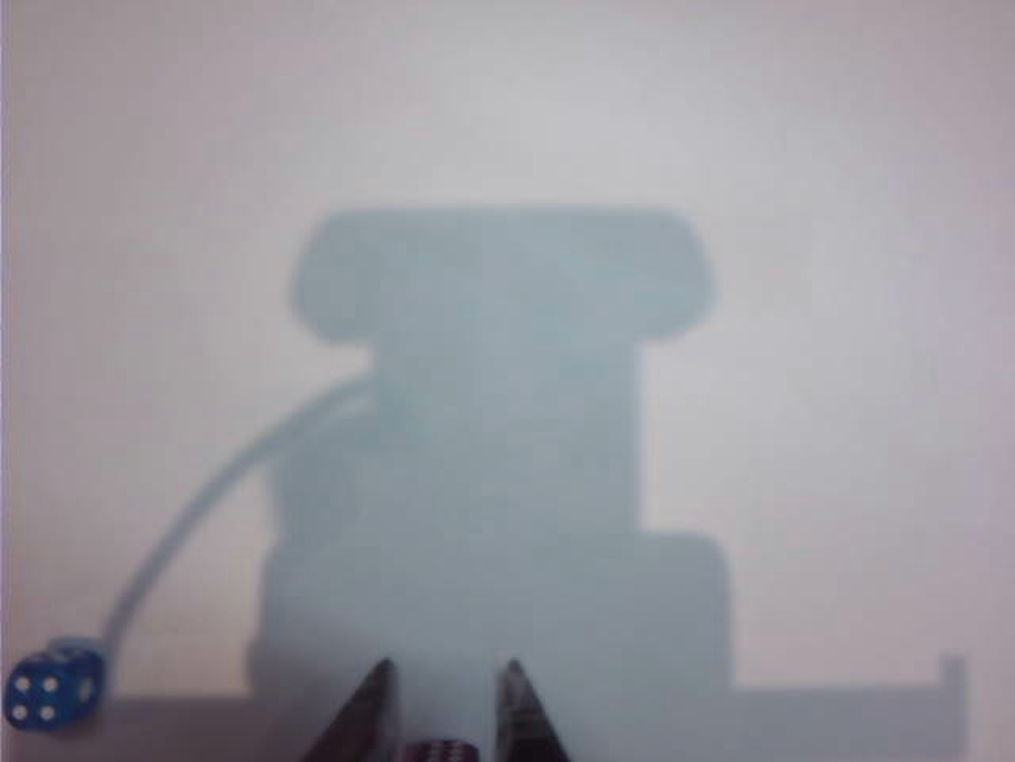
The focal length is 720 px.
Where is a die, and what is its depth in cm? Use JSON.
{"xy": [54, 686], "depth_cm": 12.7}
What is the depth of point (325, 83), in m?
0.15
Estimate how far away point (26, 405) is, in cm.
14.3
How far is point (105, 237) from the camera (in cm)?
14.6
